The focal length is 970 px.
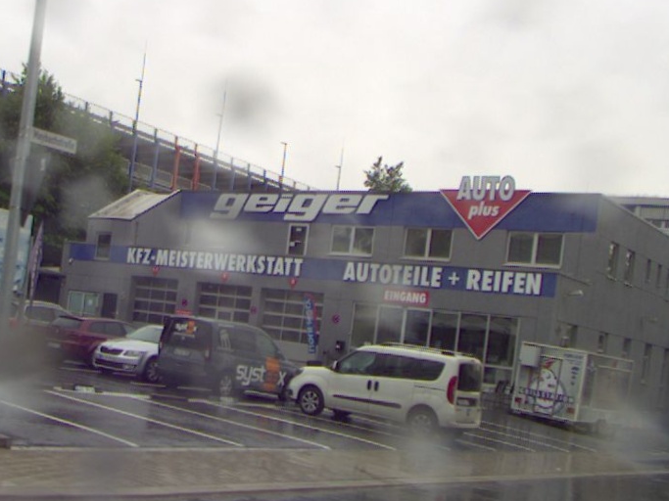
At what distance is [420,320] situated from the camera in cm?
5095

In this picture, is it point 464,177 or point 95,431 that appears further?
point 464,177

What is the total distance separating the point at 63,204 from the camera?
5563 cm

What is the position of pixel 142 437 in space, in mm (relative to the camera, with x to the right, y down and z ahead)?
(-2584, 2432, 12724)

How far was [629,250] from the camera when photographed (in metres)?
47.3

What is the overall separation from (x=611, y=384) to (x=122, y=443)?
1128 inches

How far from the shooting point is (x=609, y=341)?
4607cm

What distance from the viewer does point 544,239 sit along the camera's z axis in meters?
49.3

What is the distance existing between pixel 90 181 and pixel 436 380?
41540mm

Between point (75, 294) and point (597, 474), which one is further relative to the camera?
point (75, 294)

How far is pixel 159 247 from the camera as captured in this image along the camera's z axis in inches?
2122

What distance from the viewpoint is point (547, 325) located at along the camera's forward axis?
131 ft

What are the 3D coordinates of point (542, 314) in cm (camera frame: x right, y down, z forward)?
(784, 248, 4004)

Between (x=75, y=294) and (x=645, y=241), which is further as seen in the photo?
(x=75, y=294)

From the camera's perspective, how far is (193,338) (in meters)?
22.4

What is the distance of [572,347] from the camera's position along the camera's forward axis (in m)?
37.8

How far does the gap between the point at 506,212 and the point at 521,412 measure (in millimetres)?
11708

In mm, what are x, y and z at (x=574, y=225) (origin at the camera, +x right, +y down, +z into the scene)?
(9861, -952, 44015)

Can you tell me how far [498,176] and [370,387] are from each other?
2555cm

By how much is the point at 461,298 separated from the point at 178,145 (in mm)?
38945

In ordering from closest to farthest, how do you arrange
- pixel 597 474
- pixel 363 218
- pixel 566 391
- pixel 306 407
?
pixel 597 474, pixel 306 407, pixel 566 391, pixel 363 218

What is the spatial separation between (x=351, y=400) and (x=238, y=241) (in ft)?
103

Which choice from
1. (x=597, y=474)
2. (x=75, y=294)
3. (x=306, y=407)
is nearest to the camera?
(x=597, y=474)
